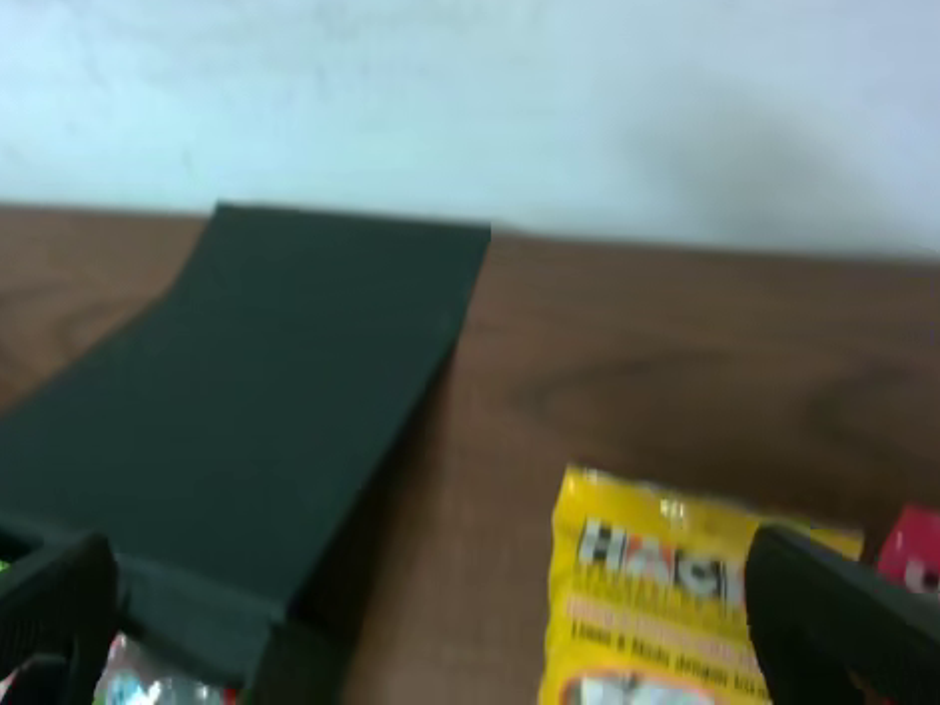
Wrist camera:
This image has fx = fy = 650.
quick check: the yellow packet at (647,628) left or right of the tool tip Right!
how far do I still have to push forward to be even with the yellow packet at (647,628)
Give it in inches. 4.0 inches.
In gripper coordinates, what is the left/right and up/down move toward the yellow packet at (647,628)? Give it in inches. 3.3 inches to the right and 4.8 inches down.
